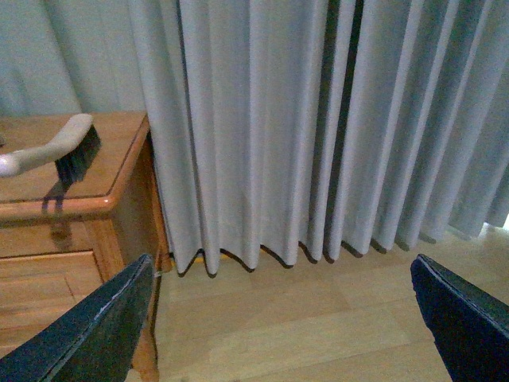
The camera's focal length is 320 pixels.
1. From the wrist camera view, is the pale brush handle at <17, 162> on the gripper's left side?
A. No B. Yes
B
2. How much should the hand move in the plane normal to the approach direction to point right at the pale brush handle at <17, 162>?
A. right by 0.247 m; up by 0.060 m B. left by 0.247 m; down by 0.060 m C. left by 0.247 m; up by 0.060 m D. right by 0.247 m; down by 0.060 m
B
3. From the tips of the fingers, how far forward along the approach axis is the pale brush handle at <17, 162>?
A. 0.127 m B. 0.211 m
B
